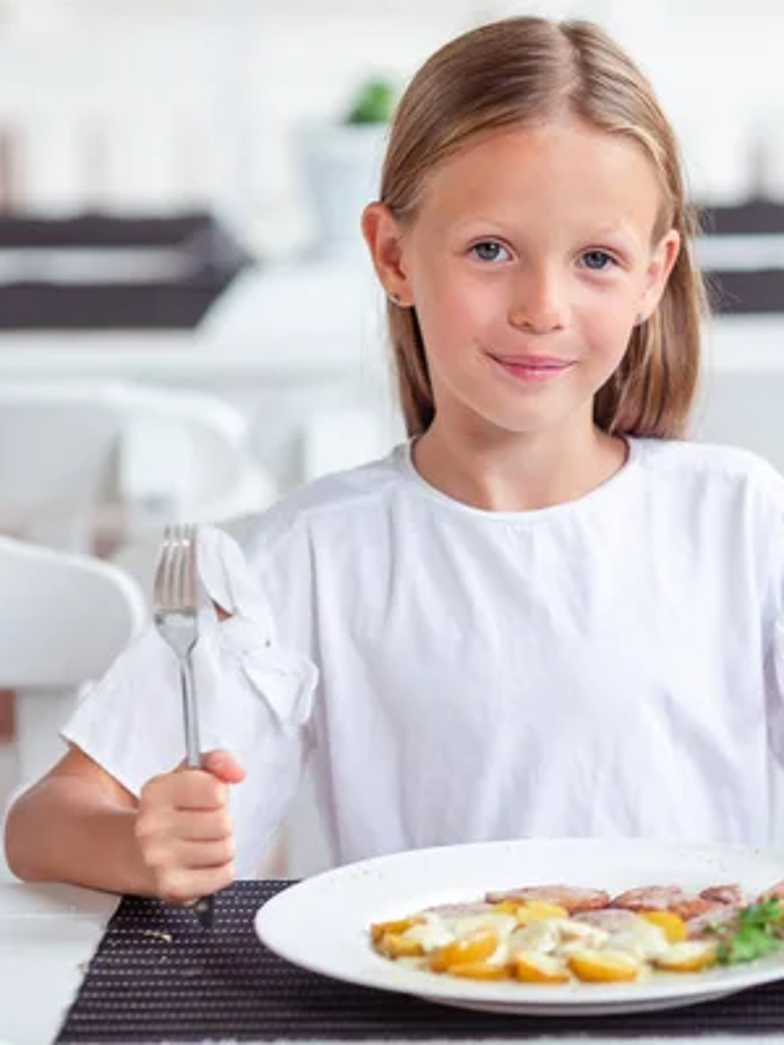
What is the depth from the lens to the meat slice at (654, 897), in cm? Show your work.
Opposite edges: (612, 901), (687, 895)
True size across the line of sight ≈ 3.3 cm
Apparent size = √((687 - 612)² + (901 - 895)²) = 75 px
Focal length ≈ 4270 px
Depth = focal length × true size / apparent size = 4270 × 3.3 / 75 = 187.9 cm
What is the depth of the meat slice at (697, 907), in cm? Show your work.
Opposite edges: (666, 912), (731, 904)
True size across the line of sight ≈ 2.9 cm
Apparent size = √((731 - 666)² + (912 - 904)²) = 65 px
Depth = focal length × true size / apparent size = 4270 × 2.9 / 65 = 190.5 cm
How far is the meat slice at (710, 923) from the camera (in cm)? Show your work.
Opposite edges: (687, 933), (741, 908)
True size across the line of sight ≈ 2.5 cm
Apparent size = √((741 - 687)² + (933 - 908)²) = 60 px
Depth = focal length × true size / apparent size = 4270 × 2.5 / 60 = 177.9 cm
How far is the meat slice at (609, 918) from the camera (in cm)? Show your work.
Opposite edges: (577, 920), (633, 912)
True size across the line of sight ≈ 2.4 cm
Apparent size = √((633 - 577)² + (920 - 912)²) = 57 px
Depth = focal length × true size / apparent size = 4270 × 2.4 / 57 = 179.8 cm
